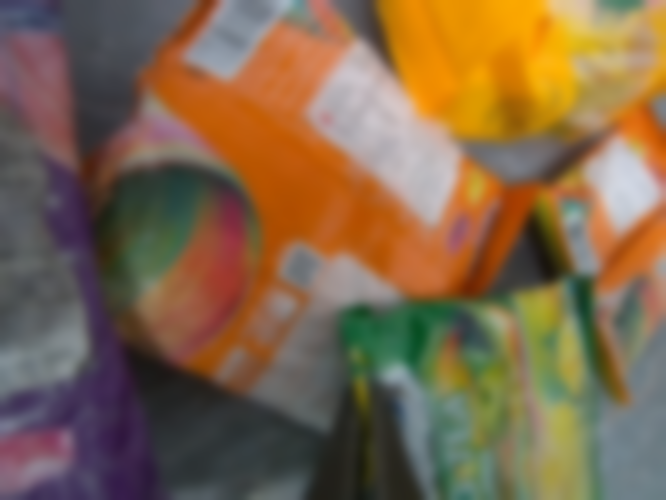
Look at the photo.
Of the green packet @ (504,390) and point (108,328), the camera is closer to point (108,328).
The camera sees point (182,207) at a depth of 8 cm.
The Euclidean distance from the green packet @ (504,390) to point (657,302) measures 16 cm.
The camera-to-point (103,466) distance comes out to 7 cm.
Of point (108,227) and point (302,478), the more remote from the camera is point (302,478).
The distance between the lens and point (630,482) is 17 cm.
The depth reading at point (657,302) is 16 cm.
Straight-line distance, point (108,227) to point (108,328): 2 cm.
